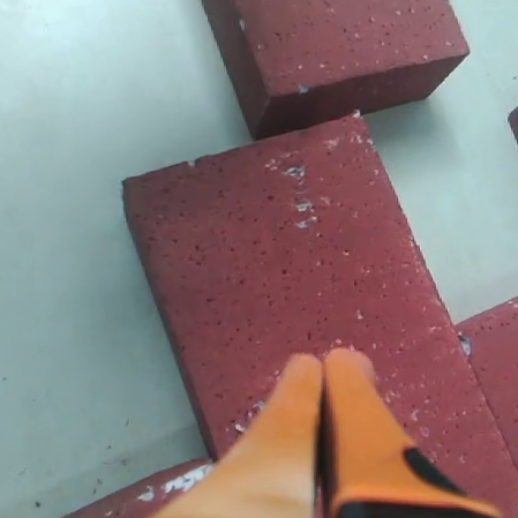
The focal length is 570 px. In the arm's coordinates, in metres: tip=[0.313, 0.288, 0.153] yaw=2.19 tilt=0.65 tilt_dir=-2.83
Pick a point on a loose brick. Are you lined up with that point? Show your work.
Loose brick: at (330, 44)
Going straight down, the gripper lands at: (254, 392)
Offset right in the picture ≈ 0.029 m
Offset up in the picture ≈ 0.168 m
Picture right, in the arm's axes = (cos(yaw), sin(yaw)) = (cos(2.19), sin(2.19)) = (-0.580, 0.814)
Picture up, in the arm's axes = (-sin(yaw), cos(yaw)) = (-0.814, -0.580)
Move = offset right × picture right + offset up × picture up = 0.029 × (-0.580, 0.814) + 0.168 × (-0.814, -0.580) = (-0.154, -0.074) m
Goal = tip + move = (0.313, 0.288) + (-0.154, -0.074) = (0.159, 0.214) m
Distance to move = √((-0.154)² + (-0.074)²) = 0.171 m
Lined up (within 0.02 m)? 0.171 ≥ 0.02, so no
